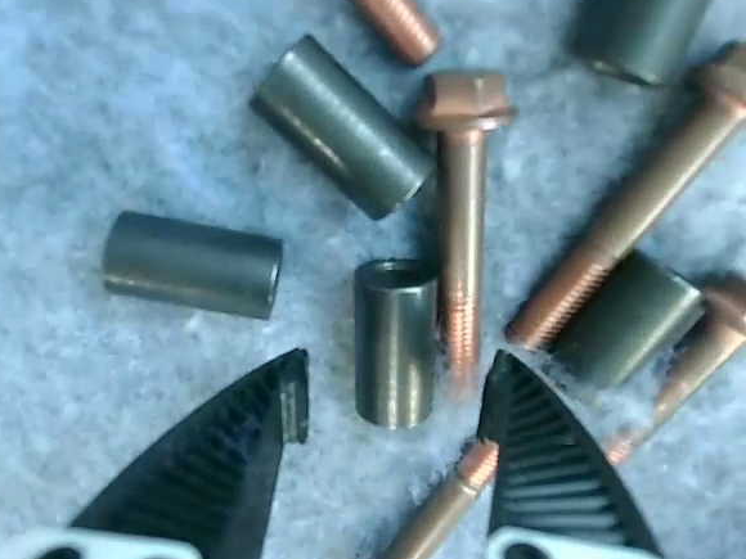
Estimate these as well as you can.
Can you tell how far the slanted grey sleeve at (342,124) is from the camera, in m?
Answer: The slanted grey sleeve at (342,124) sits about 0.106 meters away.
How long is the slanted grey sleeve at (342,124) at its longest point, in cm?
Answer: Roughly 3.4 centimeters.
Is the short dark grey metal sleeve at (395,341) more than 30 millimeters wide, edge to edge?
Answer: nope
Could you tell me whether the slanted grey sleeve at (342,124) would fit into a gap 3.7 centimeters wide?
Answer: yep
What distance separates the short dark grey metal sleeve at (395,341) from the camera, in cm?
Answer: It's roughly 12.1 centimeters from the lens.
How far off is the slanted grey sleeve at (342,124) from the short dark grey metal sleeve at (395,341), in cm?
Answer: 4.6 centimeters
